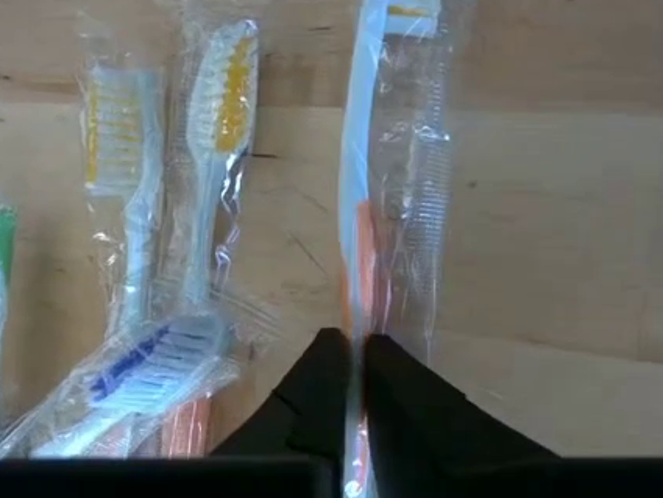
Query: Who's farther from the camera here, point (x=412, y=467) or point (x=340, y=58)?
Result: Point (x=340, y=58)
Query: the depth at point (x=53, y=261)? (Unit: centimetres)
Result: Around 10.5 cm
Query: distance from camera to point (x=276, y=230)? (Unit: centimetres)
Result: Around 9.2 cm
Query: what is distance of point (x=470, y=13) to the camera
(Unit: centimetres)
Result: Around 8.5 cm
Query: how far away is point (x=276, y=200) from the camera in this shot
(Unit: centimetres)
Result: Around 9.2 cm
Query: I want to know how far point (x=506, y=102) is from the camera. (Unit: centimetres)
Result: Around 8.3 cm
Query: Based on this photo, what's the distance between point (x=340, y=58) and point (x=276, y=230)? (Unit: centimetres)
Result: Around 3.3 cm
